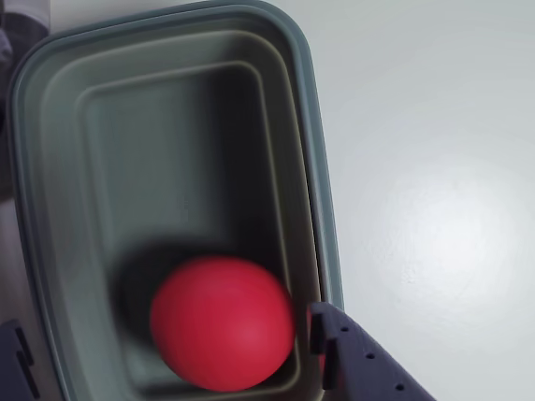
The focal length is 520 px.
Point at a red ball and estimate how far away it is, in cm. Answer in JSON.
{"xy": [222, 317], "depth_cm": 19.5}
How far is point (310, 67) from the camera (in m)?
0.183
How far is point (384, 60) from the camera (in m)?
0.253
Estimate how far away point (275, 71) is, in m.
0.204
